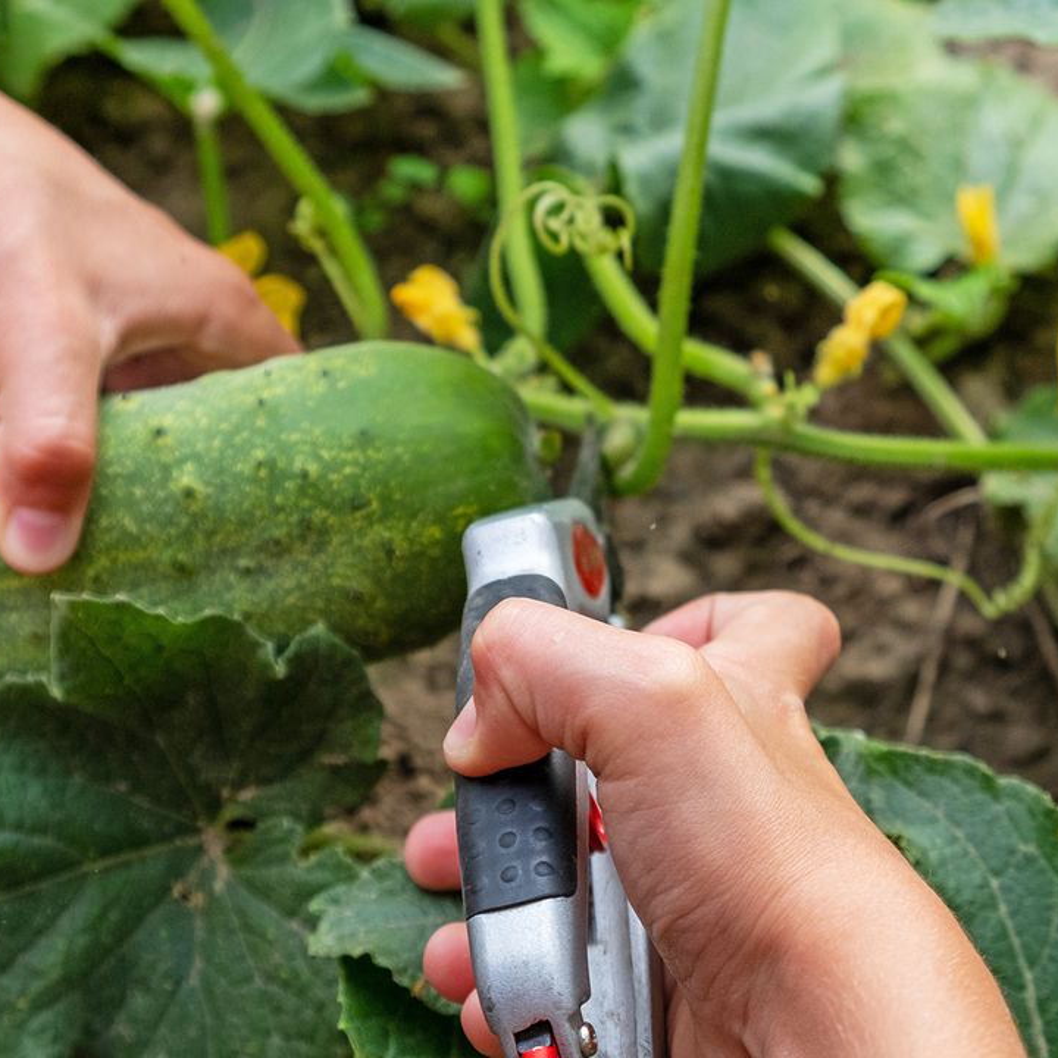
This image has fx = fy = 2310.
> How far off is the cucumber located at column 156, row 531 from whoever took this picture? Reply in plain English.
Along the camera's viewing axis, the cucumber located at column 156, row 531 is 57.3 cm out.
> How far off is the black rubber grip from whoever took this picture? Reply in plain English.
Along the camera's viewing axis, the black rubber grip is 46.4 cm out.
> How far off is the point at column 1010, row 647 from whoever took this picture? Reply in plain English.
Along the camera's viewing axis, the point at column 1010, row 647 is 70.3 cm out.
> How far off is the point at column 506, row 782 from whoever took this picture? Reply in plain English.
Along the camera's viewing axis, the point at column 506, row 782 is 46.7 cm out.
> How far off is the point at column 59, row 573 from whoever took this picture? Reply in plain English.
Along the camera's viewing axis, the point at column 59, row 573 is 57.6 cm out.
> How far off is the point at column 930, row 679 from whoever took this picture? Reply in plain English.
Along the camera's viewing axis, the point at column 930, row 679 is 69.5 cm out.
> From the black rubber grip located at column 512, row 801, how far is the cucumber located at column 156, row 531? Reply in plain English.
distance from the black rubber grip located at column 512, row 801 to the cucumber located at column 156, row 531 is roughly 15.1 cm
